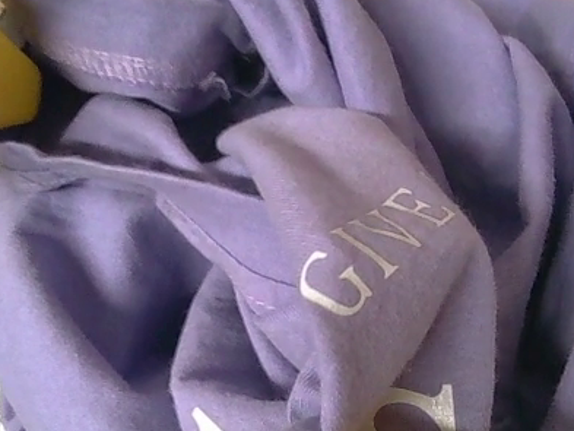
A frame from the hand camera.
**Question:** Which one is more distant from the lens: the point at 70,222 or the point at 352,205?
**Answer:** point at 70,222

**Question:** How far apart are the point at 121,159 and the point at 139,43 in real space, point to point in m? Number only.
**Answer:** 0.030

**Question:** Work out how far the point at 139,43 is from the camera's viewpoint. In m, please. Number only.
**Answer:** 0.147

**Question:** Tell me the distance from the viewpoint to the point at 184,16. In m, please. Number only.
**Answer:** 0.148

**Question:** Work out how far the point at 121,159 is from the camera's viewpoint. In m, please. Number only.
**Answer:** 0.144

